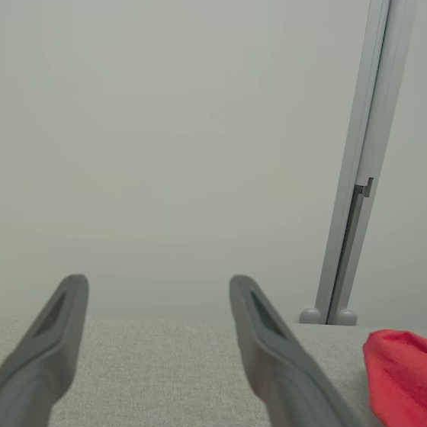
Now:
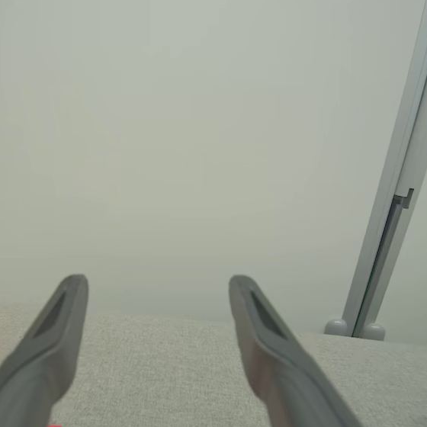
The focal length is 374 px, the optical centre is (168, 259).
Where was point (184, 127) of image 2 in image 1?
[148, 131]
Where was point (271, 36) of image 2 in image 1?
[226, 38]
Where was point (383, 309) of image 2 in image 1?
[353, 295]
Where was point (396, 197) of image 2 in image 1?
[357, 186]
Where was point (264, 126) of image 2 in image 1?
[226, 126]
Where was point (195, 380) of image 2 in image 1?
[168, 377]
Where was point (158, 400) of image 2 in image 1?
[132, 399]
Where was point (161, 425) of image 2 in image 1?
[135, 423]
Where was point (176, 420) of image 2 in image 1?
[150, 417]
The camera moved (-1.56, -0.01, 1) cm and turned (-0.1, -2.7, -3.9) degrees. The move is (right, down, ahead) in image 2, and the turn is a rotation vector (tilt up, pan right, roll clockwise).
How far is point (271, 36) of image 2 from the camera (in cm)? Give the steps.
In image 1: (226, 38)
Lens distortion: small
Corrected for the turn = (226, 38) rotated by (0.1, 2.7, 3.9) degrees = (259, 40)
Disparity in x = 259 - 271 = -12 px
Pixels from centre = 259 - 168 = 91 px
Depth = (focal length · move right - pixels from centre · move ahead) / disparity = (374 · (-1.56) - 91 · 1) / (-12) = (-583.44 - 91) / (-12) = -674.44 / (-12) = 56.2 cm
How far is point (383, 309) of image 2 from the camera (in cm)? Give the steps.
In image 1: (353, 295)
Lens distortion: small
Corrected for the turn = (353, 295) rotated by (0.1, 2.7, 3.9) degrees = (372, 309)
Disparity in x = 372 - 383 = -11 px
Pixels from centre = 372 - 168 = 204 px
Depth = (focal length · move right - pixels from centre · move ahead) / disparity = (374 · (-1.56) - 204 · 1) / (-11) = (-583.44 - 204) / (-11) = -787.44 / (-11) = 71.6 cm
